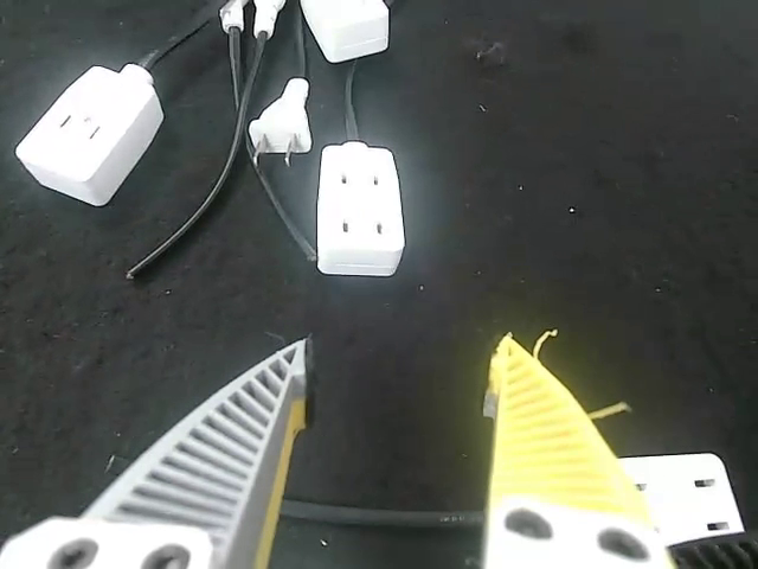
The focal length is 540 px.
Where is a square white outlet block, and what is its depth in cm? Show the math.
Position in the image: (345, 26)
Edges: (310, 32), (389, 32)
Size in the image = 389 - 310 = 79 px
True size ≈ 3.6 cm
Distance = focal length · true size / size in the image = 540 · 3.6 / 79 = 24.6 cm
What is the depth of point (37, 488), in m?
0.16
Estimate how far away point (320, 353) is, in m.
0.19
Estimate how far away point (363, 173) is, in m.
0.20
